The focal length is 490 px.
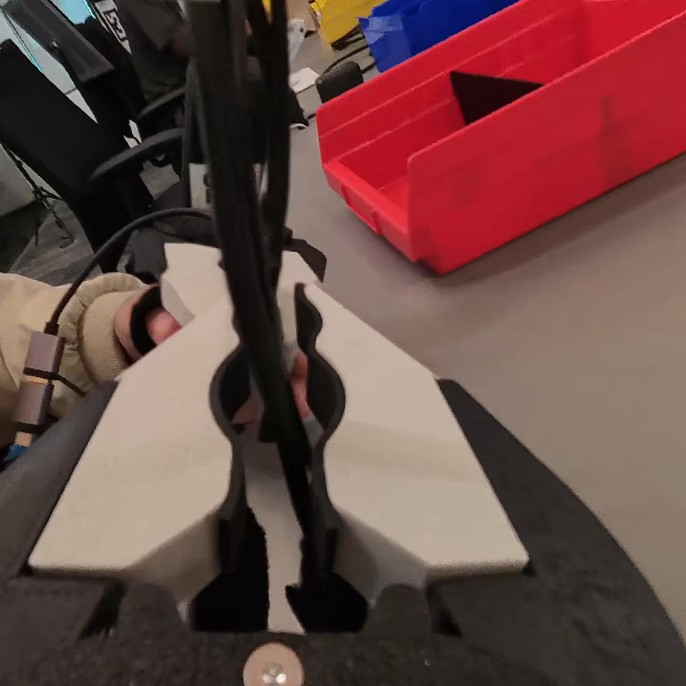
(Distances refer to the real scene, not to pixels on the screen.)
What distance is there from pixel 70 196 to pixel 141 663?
1249mm

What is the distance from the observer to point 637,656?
6.0 cm

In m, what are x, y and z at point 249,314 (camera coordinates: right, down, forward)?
(-0.018, -0.005, 0.089)

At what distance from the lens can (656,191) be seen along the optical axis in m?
0.376

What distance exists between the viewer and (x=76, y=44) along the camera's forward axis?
148.8 cm

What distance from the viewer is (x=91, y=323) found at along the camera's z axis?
0.308 m

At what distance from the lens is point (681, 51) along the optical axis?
13.25 inches

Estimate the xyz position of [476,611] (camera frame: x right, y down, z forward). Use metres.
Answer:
(0.015, 0.032, 0.062)

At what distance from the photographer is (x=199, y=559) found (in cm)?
6.8

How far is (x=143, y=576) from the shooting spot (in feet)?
0.200

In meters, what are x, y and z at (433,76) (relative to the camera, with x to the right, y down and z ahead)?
(0.082, -0.262, 0.495)

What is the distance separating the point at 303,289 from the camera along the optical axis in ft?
0.409

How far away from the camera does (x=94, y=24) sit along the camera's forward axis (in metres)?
2.137
